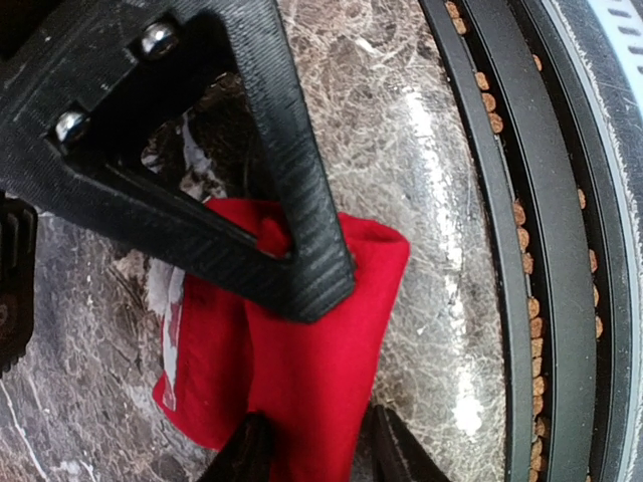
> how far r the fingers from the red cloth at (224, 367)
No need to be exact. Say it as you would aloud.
Three centimetres.
